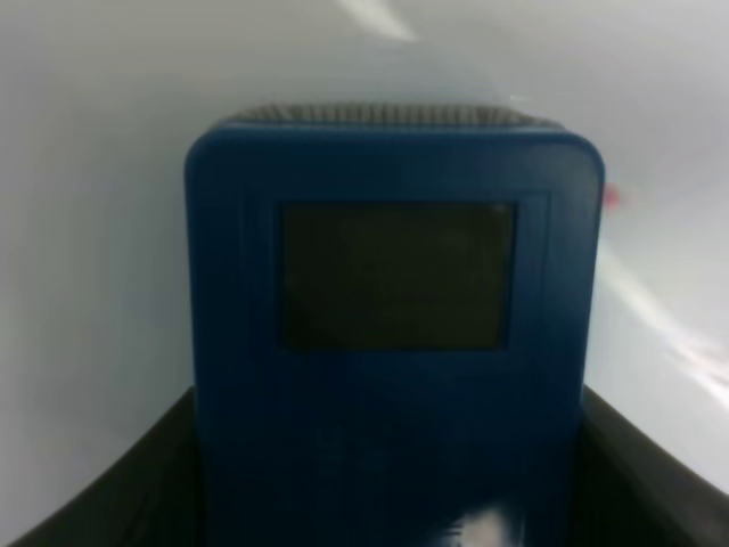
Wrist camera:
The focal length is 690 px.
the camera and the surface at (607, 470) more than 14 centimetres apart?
no
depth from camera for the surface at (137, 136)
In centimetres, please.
13.9 centimetres, roughly.
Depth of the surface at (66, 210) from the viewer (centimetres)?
It's 14.1 centimetres away.
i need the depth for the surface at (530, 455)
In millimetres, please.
Roughly 106 millimetres from the viewpoint.
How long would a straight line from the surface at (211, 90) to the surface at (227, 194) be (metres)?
Around 0.050 metres.
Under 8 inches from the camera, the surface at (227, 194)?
yes
